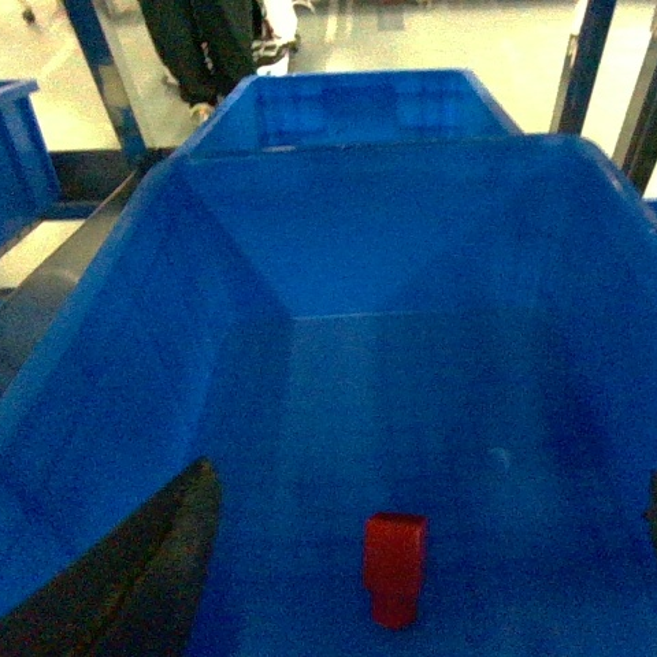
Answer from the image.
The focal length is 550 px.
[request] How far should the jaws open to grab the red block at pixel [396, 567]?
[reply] 3.1 centimetres
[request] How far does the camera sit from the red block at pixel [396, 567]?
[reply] 28.0 centimetres
